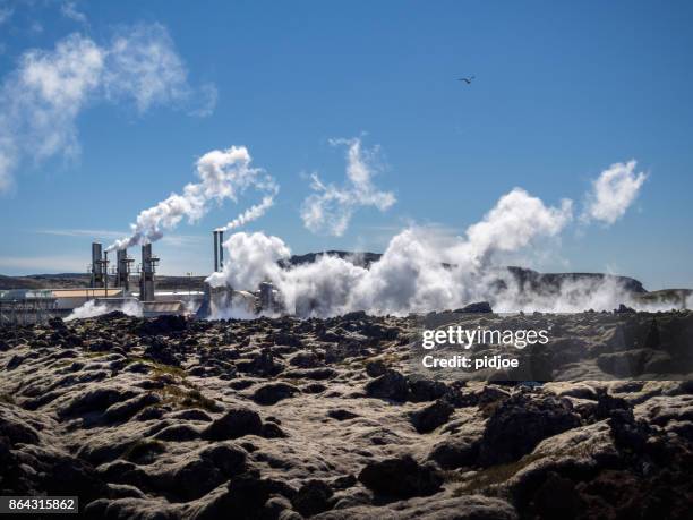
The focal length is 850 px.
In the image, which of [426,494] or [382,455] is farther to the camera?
[382,455]

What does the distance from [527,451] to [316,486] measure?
16655 millimetres

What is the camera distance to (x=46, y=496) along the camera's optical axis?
56219mm

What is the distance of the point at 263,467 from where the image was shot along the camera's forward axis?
6400 cm

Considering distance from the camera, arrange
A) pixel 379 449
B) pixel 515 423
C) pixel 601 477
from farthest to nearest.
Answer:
1. pixel 379 449
2. pixel 515 423
3. pixel 601 477

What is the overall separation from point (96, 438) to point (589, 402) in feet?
149

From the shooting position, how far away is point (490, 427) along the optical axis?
2554 inches

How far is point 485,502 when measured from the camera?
47625 millimetres

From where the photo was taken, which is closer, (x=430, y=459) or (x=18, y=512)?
(x=18, y=512)

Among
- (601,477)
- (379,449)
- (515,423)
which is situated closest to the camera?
(601,477)

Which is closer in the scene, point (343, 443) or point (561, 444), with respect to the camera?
point (561, 444)

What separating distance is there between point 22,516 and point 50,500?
2.22m

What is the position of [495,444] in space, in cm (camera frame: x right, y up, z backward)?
(1110, -1376, -6328)

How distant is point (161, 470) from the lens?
6481 cm

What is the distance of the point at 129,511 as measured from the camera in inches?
2148

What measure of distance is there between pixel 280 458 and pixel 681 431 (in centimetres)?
2992

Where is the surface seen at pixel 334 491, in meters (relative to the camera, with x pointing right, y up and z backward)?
(-0.78, -15.07, -55.41)

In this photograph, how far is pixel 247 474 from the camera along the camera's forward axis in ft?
177

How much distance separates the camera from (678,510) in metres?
42.1

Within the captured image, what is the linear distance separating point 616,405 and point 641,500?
24.4 m

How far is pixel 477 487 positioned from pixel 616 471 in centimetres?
890

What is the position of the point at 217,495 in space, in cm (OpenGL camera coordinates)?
(-813, -1490, -5372)

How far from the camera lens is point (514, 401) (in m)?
68.8
